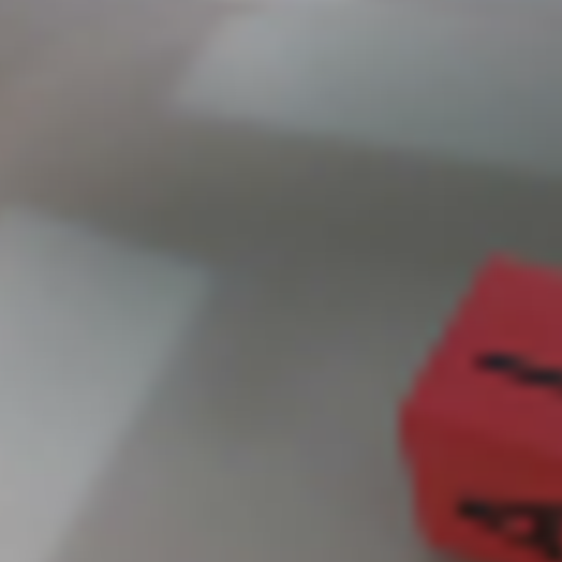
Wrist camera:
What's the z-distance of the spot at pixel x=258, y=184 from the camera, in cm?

The depth is 29.7 cm.

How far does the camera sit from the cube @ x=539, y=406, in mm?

The camera is 206 mm from the cube @ x=539, y=406.

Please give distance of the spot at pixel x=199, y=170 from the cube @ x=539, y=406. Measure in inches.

My estimate is 4.6 in.

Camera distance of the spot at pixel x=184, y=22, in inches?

About 13.1 in.

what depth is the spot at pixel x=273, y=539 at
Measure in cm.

24.2 cm, roughly.

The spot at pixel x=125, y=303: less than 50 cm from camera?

Yes.

